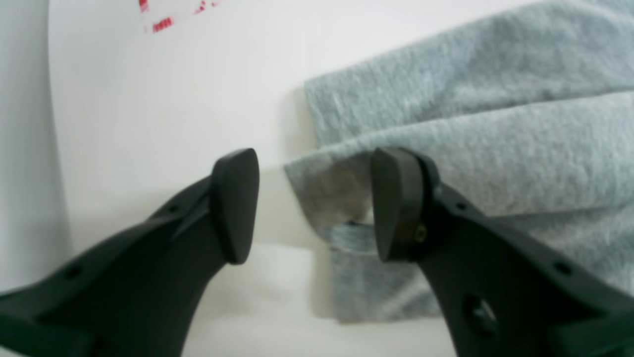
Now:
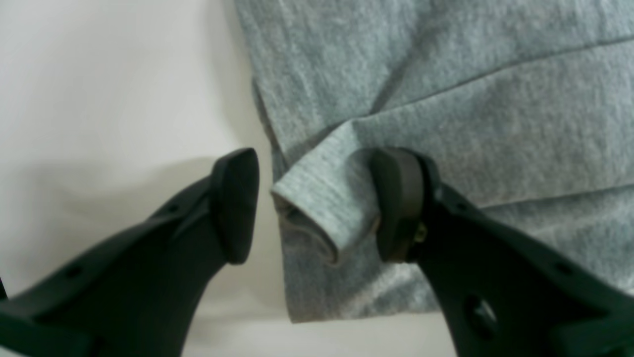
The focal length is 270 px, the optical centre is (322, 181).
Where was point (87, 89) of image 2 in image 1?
[187, 152]
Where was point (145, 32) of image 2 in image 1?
[234, 114]
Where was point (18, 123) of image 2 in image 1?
[128, 176]
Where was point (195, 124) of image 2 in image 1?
[266, 176]
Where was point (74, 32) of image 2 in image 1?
[181, 114]
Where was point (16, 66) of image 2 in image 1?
[132, 136]
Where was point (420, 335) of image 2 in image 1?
[444, 337]
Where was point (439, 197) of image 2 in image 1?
on the gripper
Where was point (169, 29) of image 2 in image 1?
[251, 112]
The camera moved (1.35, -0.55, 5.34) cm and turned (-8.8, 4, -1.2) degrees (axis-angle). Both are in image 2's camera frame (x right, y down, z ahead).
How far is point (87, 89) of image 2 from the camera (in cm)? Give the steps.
Same point in image 1: (187, 152)
Lens distortion: small
Corrected for the turn = (187, 152) rotated by (8.8, -4, 1.2) degrees = (159, 104)
Parallax in x = 159 - 87 = 72 px
Pixels from centre = 159 - 322 = -163 px
Depth = (focal length * move right - pixels from centre * move ahead) / parallax = (270 * 1.35 - (-163) * 5.34) / 72 = (364.5 - (-870.42)) / 72 = 1234.92 / 72 = 17.2 cm
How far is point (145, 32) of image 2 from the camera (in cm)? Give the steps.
Same point in image 1: (234, 114)
Lens distortion: small
Corrected for the turn = (234, 114) rotated by (8.8, -4, 1.2) degrees = (209, 63)
Parallax in x = 209 - 145 = 64 px
Pixels from centre = 209 - 322 = -113 px
Depth = (focal length * move right - pixels from centre * move ahead) / parallax = (270 * 1.35 - (-113) * 5.34) / 64 = (364.5 - (-603.42)) / 64 = 967.92 / 64 = 15.1 cm
